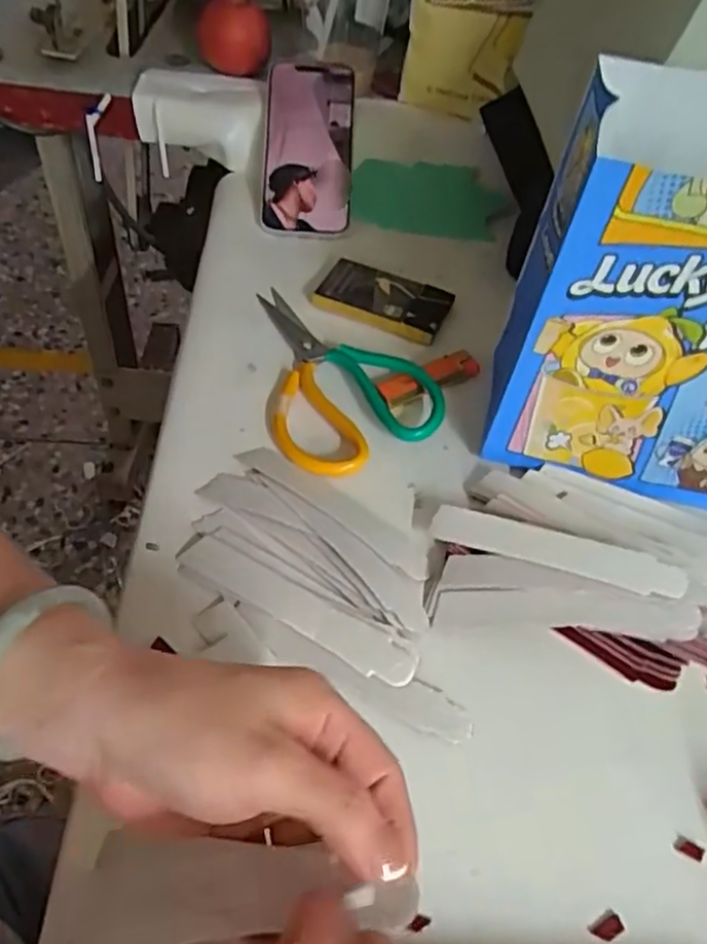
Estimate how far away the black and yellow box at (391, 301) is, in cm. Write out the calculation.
Edges: (322, 278), (443, 323)
True size across the view ≈ 10.1 cm
Apparent size = √((443 − 322)² + (323 − 278)²) = 129 px
Focal length ≈ 700 px
Distance from the camera = focal length × true size / apparent size = 700 × 10.1 / 129 = 54.8 cm
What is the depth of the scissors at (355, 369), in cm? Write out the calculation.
Edges: (258, 295), (434, 432)
True size across the view ≈ 16.0 cm
Apparent size = √((434 − 258)² + (432 − 295)²) = 223 px
Distance from the camera = focal length × true size / apparent size = 700 × 16.0 / 223 = 50.2 cm
